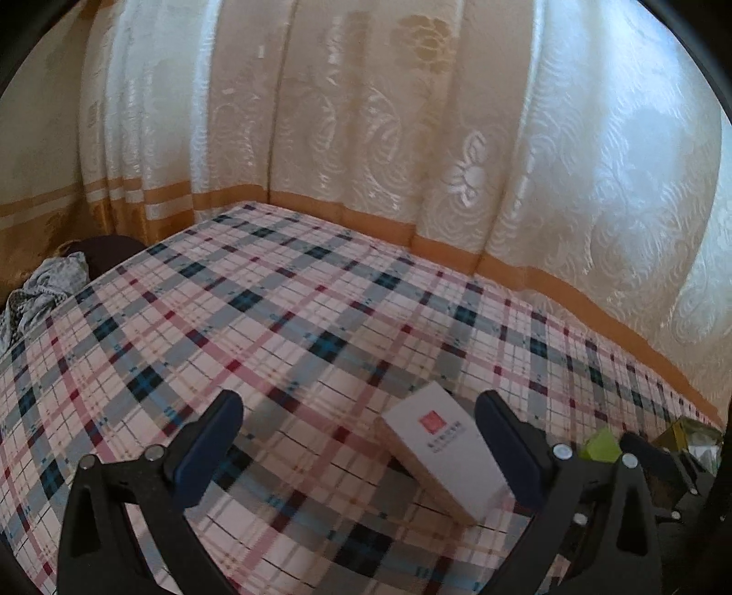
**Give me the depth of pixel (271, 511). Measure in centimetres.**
Estimated at 10.8 cm.

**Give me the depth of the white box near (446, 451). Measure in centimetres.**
Estimated at 12.1 cm.

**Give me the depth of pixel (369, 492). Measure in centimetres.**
Estimated at 12.4 cm.

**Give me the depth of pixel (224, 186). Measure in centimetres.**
Estimated at 38.1 cm.

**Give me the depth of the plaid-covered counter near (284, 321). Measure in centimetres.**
Estimated at 21.2 cm.

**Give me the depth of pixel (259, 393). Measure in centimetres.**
Estimated at 16.0 cm.

